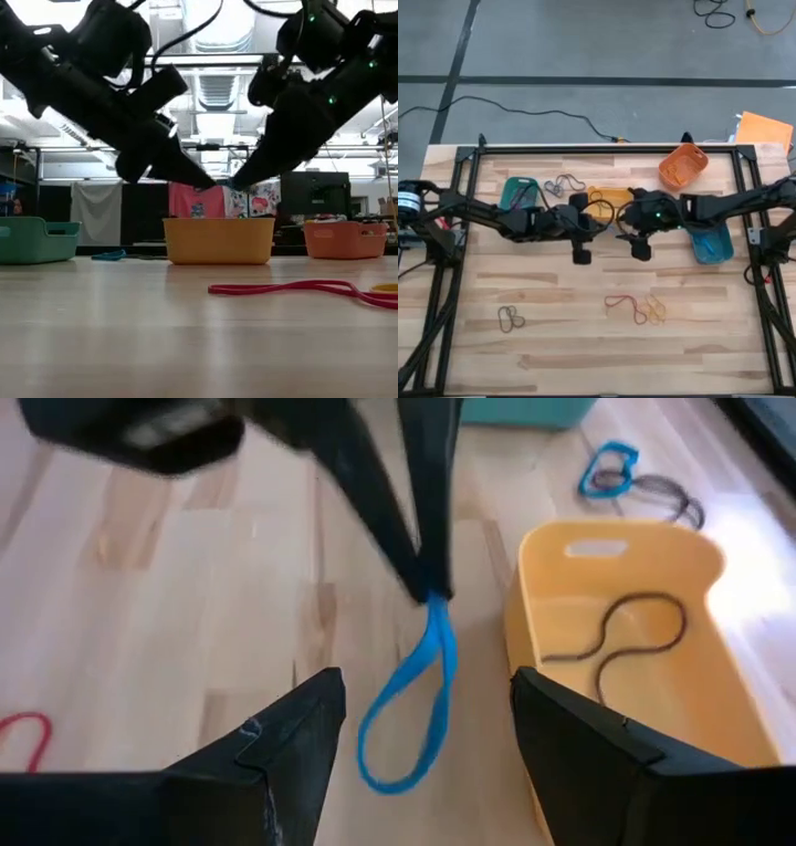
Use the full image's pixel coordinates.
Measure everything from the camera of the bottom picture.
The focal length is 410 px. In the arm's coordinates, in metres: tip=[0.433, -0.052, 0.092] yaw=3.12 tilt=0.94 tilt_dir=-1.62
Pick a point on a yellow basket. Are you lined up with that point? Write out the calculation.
Yellow basket: at (647, 685)
Spot straight below the gripper: (411, 771)
Error right in the picture ≈ 0.125 m
Error up in the picture ≈ 0.043 m
Picture right, in the arm's axes = (cos(yaw), sin(yaw)) = (cos(3.12), sin(3.12)) = (-1.000, 0.022)
Picture up, in the arm's axes = (-sin(yaw), cos(yaw)) = (-0.022, -1.000)
Move = error right * picture right + error up * picture up = 0.125 * (-1.000, 0.022) + 0.043 * (-0.022, -1.000) = (-0.126, -0.040) m
Target = tip + move = (0.433, -0.052) + (-0.126, -0.040) = (0.307, -0.092) m
Distance to move = sqrt((-0.126)^2 + (-0.040)^2) = 0.132 m
Lined up (within 0.02 m)? 0.132 >= 0.02, so no
